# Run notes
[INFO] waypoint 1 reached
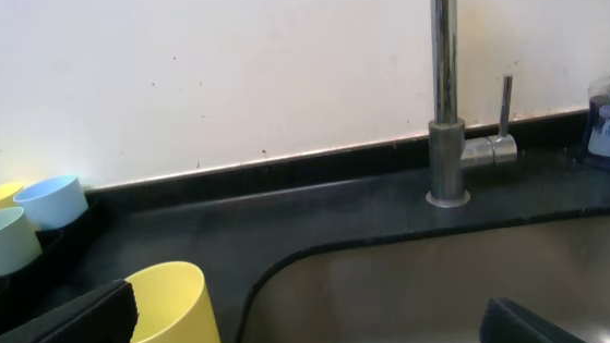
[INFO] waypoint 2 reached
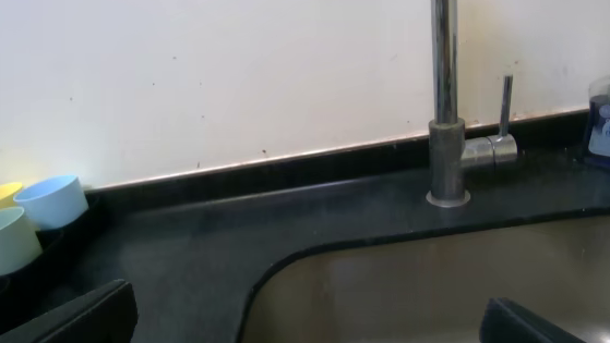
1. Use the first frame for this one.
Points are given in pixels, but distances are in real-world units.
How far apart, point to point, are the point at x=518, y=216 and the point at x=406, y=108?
0.192 meters
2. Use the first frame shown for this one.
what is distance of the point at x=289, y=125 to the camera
0.494 meters
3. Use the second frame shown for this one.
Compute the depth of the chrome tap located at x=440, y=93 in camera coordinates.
0.377 meters
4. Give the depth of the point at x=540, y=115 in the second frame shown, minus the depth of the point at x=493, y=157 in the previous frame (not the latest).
0.092 meters
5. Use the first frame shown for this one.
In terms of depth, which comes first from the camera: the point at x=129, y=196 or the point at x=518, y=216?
the point at x=518, y=216
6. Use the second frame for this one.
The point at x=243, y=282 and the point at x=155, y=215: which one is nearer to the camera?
the point at x=243, y=282
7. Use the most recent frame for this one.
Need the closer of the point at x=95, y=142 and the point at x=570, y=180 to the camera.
the point at x=570, y=180
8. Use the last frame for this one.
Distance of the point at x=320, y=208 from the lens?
0.455 meters
